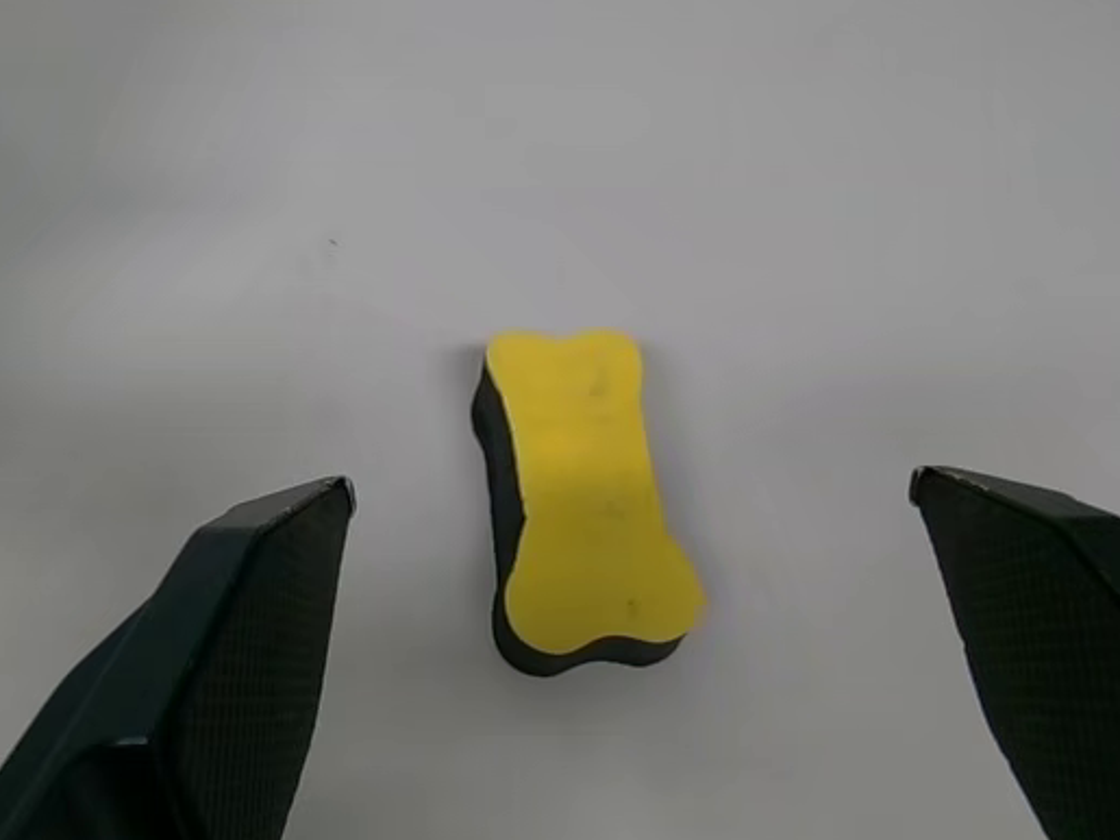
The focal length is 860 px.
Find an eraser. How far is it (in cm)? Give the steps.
Position in the image: (581, 499)
Opposite edges: (572, 336), (602, 661)
Size in pixels = sqrt((602 - 572)**2 + (661 - 336)**2) = 326 px
Actual size ~ 7.2 cm
Depth = focal length * actual size / size in pixels = 860 * 7.2 / 326 = 19.0 cm
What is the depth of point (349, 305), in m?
0.215
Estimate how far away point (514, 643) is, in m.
0.163
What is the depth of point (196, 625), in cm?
6.6
